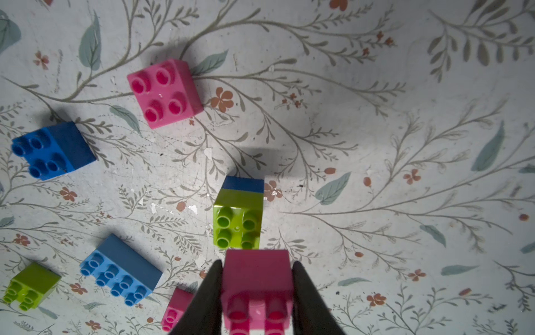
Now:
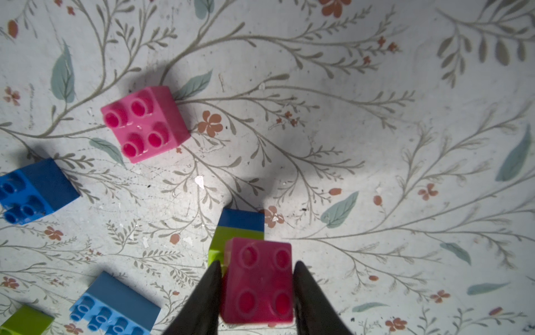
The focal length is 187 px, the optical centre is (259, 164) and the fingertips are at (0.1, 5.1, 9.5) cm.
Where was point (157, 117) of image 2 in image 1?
[177, 87]
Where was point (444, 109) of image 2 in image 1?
[431, 102]
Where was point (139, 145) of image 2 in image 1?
[160, 111]
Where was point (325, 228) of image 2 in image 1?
[318, 205]
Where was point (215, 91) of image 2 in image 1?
[229, 69]
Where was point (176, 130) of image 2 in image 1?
[192, 102]
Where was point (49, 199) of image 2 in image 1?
[70, 158]
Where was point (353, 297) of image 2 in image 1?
[340, 272]
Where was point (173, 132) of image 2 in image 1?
[190, 103]
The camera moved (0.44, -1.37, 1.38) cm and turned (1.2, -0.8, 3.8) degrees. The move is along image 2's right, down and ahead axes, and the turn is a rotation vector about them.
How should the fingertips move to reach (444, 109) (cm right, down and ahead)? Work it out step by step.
In image 1: (431, 102)
Lens distortion: small
Corrected for the turn = (431, 102) rotated by (-1.2, 0.8, -3.8) degrees = (430, 94)
Shift in y = 94 - 109 = -15 px
Pixels from centre = 94 - 164 = -70 px
Depth = (focal length · move down - pixels from centre · move ahead) / shift = (187 · (-1.37) - (-70) · 1.38) / (-15) = (-256.19 - (-96.6)) / (-15) = -159.59 / (-15) = 10.6 cm
Right of the camera ≈ 10.5 cm
Down from the camera ≈ -2.9 cm
From the fingertips = (right, down, depth) - fingertips = (10.5, -2.9, 10.6) - (0.1, 5.1, 9.5) = (10.4, -8.0, 1.1) cm
Would closing now pinch that exact spot? no
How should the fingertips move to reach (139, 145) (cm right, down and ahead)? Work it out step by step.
In image 1: (160, 111)
Lens distortion: small, but non-square pixels can throw off triangulation
Estimated depth ≈ 10.3 cm
Right of the camera = (x - centre x) · depth / focal length = (139 - 259) · 10.3 / 187 = -6.6 cm
Down from the camera = (y - centre y) · depth / focal length = (145 - 164) · 10.3 / 187 = -1.0 cm
From the fingertips = (right, down, depth) - fingertips = (-6.6, -1.0, 10.3) - (0.1, 5.1, 9.5) = (-6.7, -6.1, 0.8) cm
Would closing now pinch that exact spot? no
